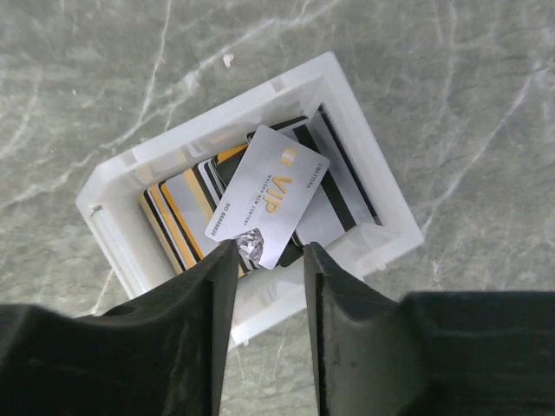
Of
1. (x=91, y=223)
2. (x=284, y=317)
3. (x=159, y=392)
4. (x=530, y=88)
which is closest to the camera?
(x=159, y=392)

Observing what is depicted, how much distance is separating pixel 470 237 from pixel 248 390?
0.714 ft

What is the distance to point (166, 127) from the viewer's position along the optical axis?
0.255m

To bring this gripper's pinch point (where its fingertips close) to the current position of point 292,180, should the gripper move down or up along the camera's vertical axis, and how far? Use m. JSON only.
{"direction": "up", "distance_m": 0.034}

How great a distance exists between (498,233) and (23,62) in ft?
1.279

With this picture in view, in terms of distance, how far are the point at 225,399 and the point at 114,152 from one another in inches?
8.18

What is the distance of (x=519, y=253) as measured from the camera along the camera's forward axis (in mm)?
283

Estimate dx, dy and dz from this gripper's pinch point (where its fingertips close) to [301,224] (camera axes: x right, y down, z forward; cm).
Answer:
(1.5, -0.3, 9.1)

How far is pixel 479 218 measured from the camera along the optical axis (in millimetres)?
279

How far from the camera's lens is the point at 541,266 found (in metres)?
0.285

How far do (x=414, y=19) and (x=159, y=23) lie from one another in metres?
0.198

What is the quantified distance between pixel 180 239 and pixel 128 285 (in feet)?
0.146

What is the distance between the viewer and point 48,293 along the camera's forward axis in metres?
0.251

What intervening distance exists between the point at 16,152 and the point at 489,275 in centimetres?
38.0

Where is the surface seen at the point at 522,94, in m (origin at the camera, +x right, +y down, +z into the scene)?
(0.198, -0.092, 0.279)

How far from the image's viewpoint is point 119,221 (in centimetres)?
21.4

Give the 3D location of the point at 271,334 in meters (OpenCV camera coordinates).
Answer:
(-0.010, 0.101, 0.267)

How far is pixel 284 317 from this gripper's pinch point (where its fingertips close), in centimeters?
6.1

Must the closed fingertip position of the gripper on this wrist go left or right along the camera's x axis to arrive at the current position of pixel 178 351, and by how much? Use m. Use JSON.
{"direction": "left", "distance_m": 0.019}

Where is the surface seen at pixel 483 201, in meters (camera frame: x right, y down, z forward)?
(0.164, -0.003, 0.279)

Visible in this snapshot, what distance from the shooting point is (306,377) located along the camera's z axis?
27.0cm

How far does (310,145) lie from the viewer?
24.2cm

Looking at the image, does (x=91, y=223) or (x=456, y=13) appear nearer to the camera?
(x=91, y=223)

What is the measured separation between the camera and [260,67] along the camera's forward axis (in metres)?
0.260

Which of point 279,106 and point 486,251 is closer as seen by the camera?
point 279,106

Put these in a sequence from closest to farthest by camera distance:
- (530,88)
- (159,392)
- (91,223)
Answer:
(159,392)
(91,223)
(530,88)
